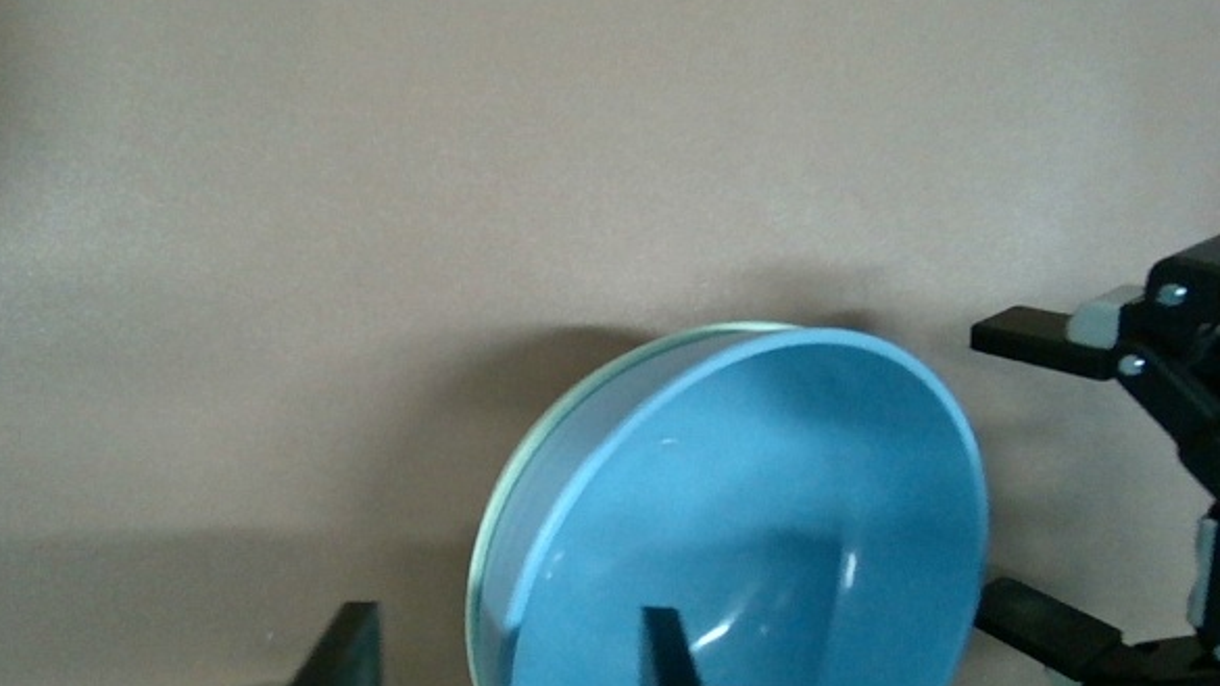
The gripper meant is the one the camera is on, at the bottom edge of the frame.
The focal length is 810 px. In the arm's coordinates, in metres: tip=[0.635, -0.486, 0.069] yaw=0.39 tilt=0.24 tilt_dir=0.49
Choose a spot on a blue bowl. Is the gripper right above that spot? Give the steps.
Blue bowl: at (762, 549)
Where the gripper would land: (508, 675)
Gap right in the picture: about 0.085 m
Gap up in the picture: about 0.004 m
Picture right, in the arm's axes = (cos(yaw), sin(yaw)) = (cos(0.39), sin(0.39)) = (0.925, 0.380)
Picture up, in the arm's axes = (-sin(yaw), cos(yaw)) = (-0.380, 0.925)
Move = gap right * picture right + gap up * picture up = 0.085 * (0.925, 0.380) + 0.004 * (-0.380, 0.925) = (0.077, 0.036) m
New position = tip + move = (0.635, -0.486) + (0.077, 0.036) = (0.712, -0.450) m
Length of the move = sqrt(0.077^2 + 0.036^2) = 0.085 m
Lined up (within 0.02 m)? 0.085 >= 0.02, so no
